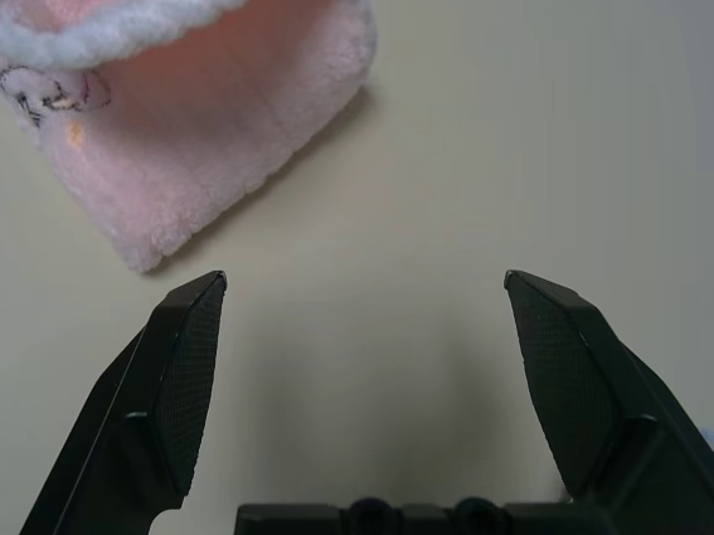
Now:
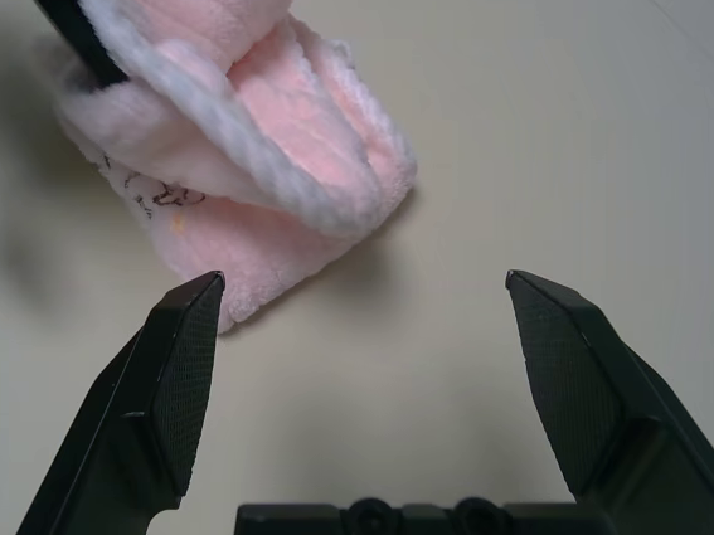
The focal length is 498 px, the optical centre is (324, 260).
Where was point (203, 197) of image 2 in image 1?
[108, 100]
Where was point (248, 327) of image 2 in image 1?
[180, 262]
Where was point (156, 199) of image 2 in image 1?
[47, 102]
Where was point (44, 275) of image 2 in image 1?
out of view
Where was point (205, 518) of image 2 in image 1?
hidden
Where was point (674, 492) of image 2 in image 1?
on the gripper
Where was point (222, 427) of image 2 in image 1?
hidden
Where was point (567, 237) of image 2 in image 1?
[541, 138]
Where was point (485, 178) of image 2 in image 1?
[450, 72]
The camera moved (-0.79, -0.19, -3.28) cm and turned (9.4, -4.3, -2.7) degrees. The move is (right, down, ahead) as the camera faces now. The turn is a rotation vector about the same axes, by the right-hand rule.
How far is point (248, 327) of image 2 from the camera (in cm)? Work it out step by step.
Same point in image 1: (180, 262)
Lens distortion: small
Corrected for the turn = (180, 262) rotated by (-9.4, 4.3, 2.7) degrees = (216, 338)
Disparity in x = 216 - 248 = -32 px
Pixels from centre = 216 - 324 = -108 px
Depth = (focal length × move right - pixels from centre × move ahead) / disparity = (498 × (-0.79) - (-108) × (-3.28)) / (-32) = (-393.42 - 354.24) / (-32) = -747.66 / (-32) = 23.4 cm
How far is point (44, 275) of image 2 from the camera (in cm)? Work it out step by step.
Same point in image 1: out of view, so can't triangulate
Depth by eye ≈ 23.1 cm
